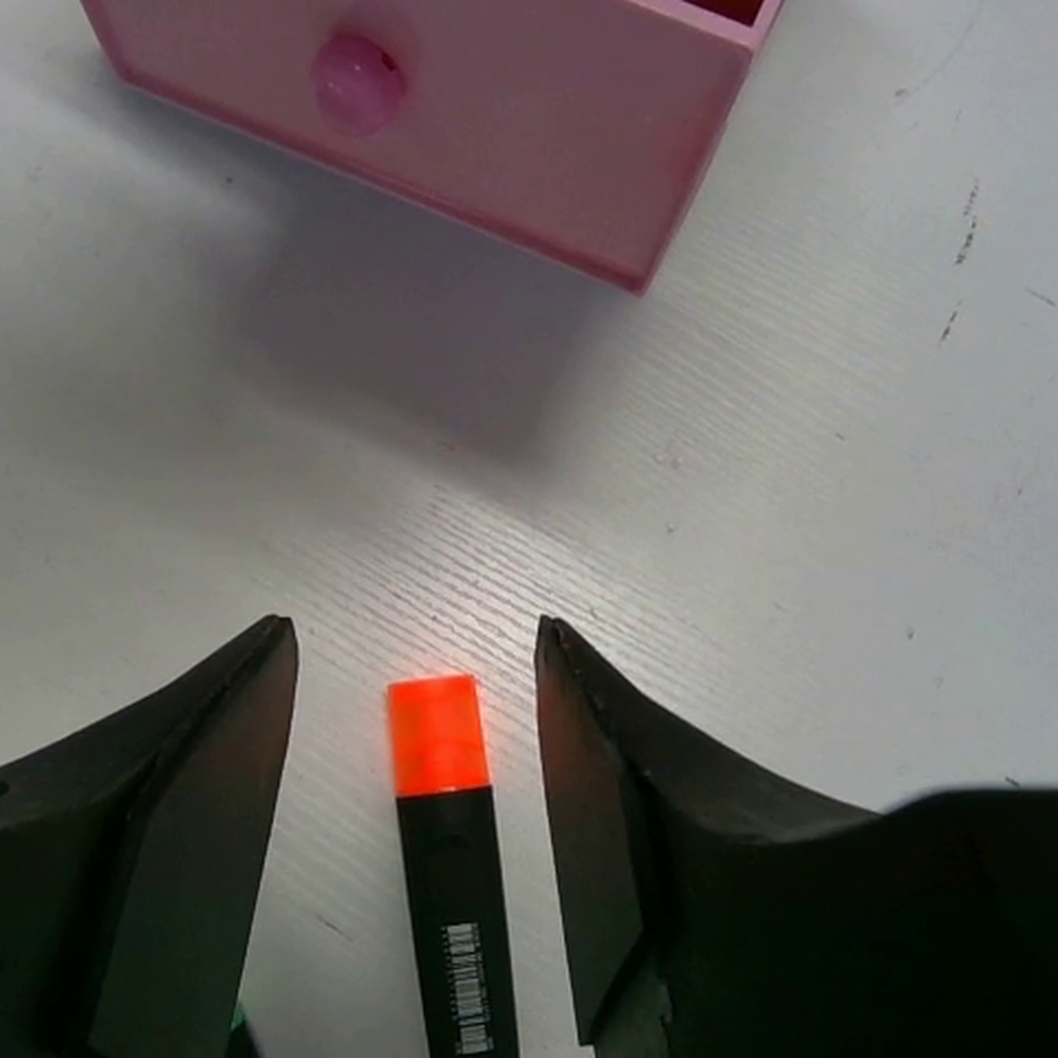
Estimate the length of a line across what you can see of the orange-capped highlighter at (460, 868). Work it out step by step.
Actual size ~ 2.6 cm
Edges: (406, 874), (500, 864)
Size in the image = sqrt((500 - 406)**2 + (874 - 864)**2) = 95 px
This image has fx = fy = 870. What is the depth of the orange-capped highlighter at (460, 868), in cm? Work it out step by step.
Distance from the camera = focal length * actual size / size in the image = 870 * 2.6 / 95 = 23.8 cm
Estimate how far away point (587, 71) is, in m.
0.157
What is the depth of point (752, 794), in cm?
7.6
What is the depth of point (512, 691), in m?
0.263
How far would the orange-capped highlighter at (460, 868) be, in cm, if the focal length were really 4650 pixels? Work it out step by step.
Distance from the camera = focal length * actual size / size in the image = 4650 * 2.6 / 95 = 127.3 cm
